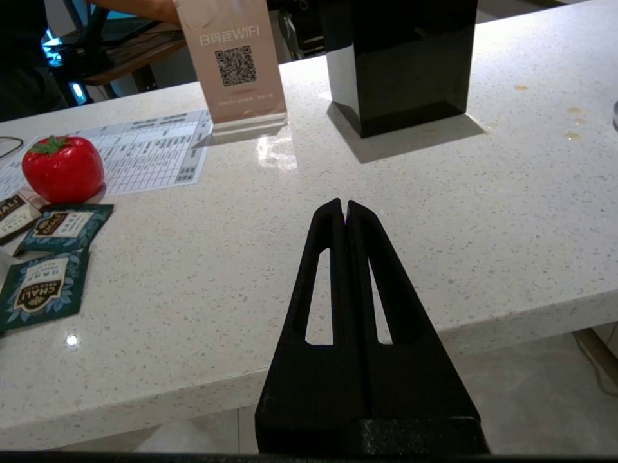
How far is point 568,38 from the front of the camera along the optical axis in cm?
59.8

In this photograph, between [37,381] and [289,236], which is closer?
[37,381]

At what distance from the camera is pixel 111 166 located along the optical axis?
0.489 m

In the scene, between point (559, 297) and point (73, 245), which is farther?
point (73, 245)

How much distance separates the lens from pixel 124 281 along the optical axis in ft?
1.111

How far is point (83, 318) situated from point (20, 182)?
0.277 m

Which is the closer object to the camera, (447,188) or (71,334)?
(71,334)

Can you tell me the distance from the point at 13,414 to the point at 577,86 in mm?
621

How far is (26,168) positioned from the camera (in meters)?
0.385

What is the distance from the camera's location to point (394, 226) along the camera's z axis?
355mm

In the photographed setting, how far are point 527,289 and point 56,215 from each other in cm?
38.9

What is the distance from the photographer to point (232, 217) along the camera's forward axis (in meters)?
0.390

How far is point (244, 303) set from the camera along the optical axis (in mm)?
308

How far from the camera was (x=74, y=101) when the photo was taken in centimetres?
102.7

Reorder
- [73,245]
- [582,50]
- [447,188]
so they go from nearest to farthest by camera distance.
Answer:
[73,245], [447,188], [582,50]

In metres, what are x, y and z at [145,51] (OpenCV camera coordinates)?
(-0.475, -0.523, 1.227)

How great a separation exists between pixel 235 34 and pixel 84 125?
0.921ft

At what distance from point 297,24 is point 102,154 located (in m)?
1.186

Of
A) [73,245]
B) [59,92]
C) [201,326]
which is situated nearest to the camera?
[201,326]

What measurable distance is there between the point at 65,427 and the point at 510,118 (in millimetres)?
494

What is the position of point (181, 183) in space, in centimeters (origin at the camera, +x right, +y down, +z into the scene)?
(-13.3, -5.0, 44.3)

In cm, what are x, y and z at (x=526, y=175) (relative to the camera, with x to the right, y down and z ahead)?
(19.8, -5.1, 38.4)

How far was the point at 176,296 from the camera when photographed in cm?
32.1
